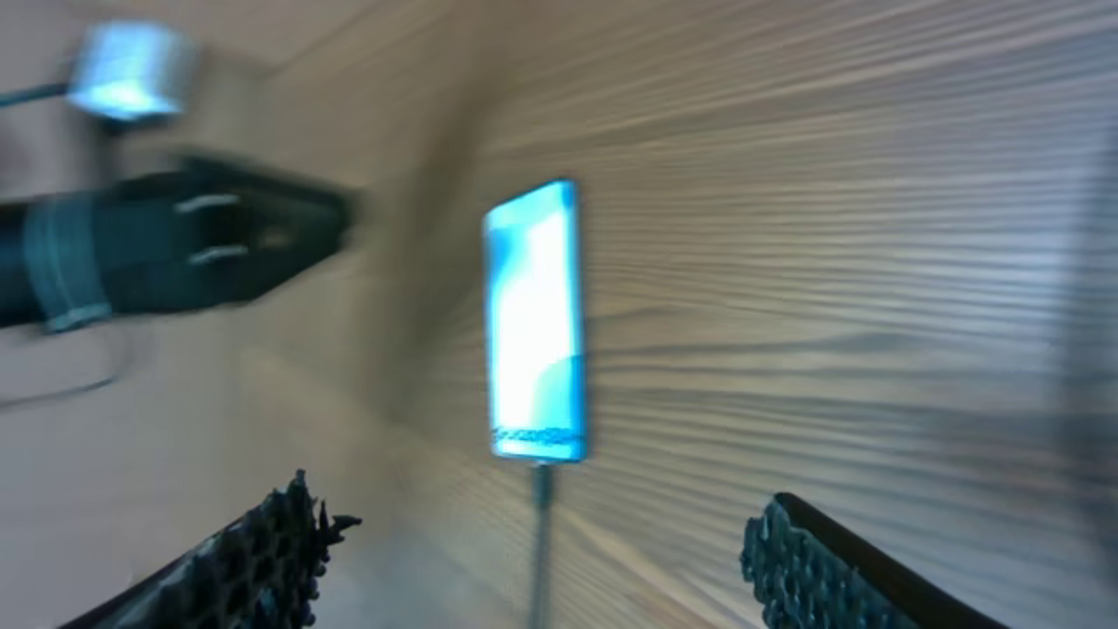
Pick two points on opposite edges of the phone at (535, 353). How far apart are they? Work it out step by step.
Physical span ≈ 15.9 cm
Edges: (529, 190), (540, 461)
Apparent span = sqrt((540 - 529)^2 + (461 - 190)^2) = 271 px
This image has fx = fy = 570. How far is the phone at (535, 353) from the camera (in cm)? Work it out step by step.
Distance = focal length * physical span / apparent span = 570 * 15.9 / 271 = 33.4 cm
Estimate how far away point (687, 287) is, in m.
0.263
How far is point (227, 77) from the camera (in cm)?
76.0
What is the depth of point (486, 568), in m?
0.365
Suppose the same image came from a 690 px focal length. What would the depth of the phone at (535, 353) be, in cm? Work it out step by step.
Distance = focal length * physical span / apparent span = 690 * 15.9 / 271 = 40.5 cm
